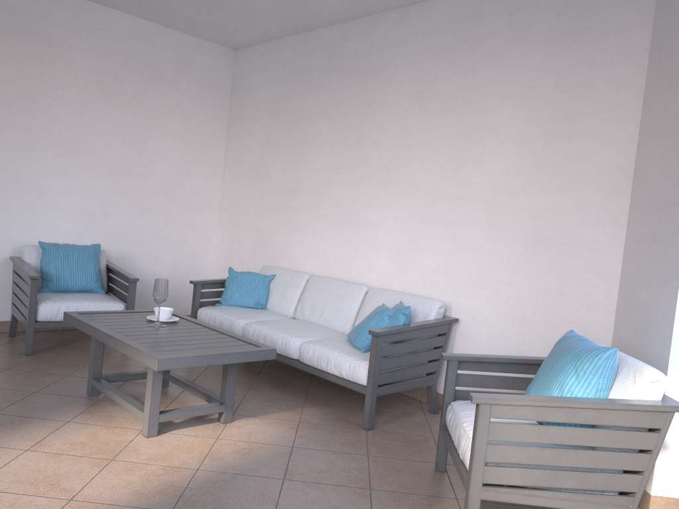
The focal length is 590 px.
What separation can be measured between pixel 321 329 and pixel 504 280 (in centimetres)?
137

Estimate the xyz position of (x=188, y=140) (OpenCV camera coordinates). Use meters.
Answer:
(-1.51, -1.15, 5.90)

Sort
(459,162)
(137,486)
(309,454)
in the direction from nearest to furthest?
(137,486), (309,454), (459,162)

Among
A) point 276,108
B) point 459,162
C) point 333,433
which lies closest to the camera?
point 333,433

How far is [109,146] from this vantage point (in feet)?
17.6

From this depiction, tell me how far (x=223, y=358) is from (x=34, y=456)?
95 cm

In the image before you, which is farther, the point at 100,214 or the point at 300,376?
the point at 100,214

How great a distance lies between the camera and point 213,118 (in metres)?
6.06

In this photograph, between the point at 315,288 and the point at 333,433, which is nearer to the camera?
the point at 333,433

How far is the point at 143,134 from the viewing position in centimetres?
557

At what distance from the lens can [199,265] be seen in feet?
20.1

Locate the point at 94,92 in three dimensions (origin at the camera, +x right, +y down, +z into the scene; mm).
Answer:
(-2177, -1440, 5224)

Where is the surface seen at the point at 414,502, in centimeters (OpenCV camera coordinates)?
(33, 110, 261)

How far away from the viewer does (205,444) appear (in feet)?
9.91

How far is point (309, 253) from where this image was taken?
5.15 meters

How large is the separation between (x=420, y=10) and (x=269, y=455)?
3.30 meters

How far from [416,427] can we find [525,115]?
207 cm

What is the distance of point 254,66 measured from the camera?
5886 millimetres

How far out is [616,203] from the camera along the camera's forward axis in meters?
3.30

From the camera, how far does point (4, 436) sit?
2856mm

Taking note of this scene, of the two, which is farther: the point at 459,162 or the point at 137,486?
the point at 459,162

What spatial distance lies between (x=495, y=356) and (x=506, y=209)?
3.90 feet

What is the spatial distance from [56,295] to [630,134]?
13.7ft
